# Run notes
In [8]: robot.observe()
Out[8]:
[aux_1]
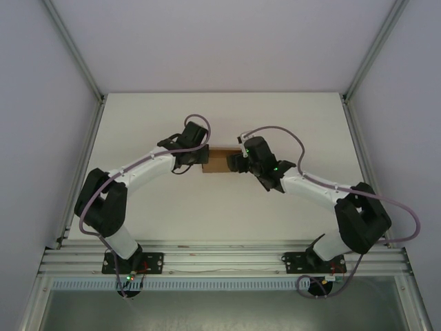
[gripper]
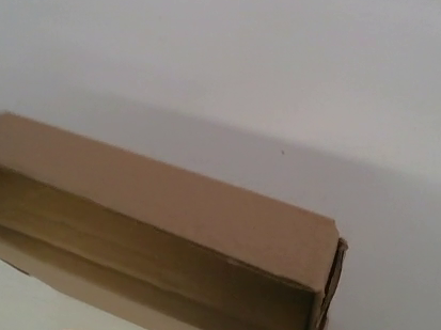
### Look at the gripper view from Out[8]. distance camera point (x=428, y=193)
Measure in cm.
22.9cm.

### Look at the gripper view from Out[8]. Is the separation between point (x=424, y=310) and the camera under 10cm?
No.

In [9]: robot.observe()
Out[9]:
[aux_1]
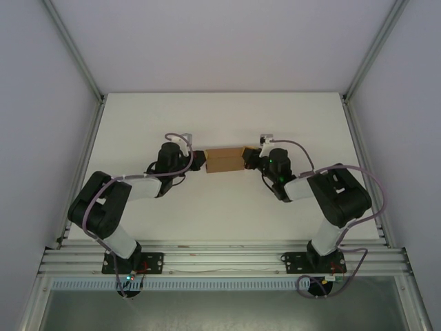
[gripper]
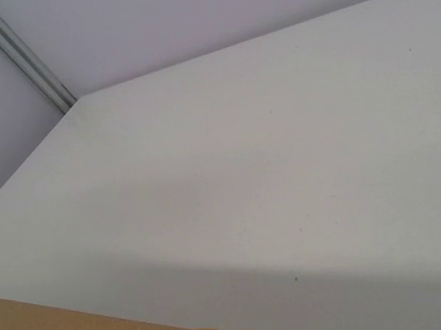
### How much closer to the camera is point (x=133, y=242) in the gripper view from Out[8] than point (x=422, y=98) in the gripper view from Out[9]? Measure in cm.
13.6cm.

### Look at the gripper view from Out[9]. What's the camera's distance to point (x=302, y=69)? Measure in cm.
39.4cm.

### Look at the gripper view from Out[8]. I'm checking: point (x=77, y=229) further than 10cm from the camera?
Yes.

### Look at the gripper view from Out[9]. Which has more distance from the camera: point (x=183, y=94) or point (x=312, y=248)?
Point (x=183, y=94).

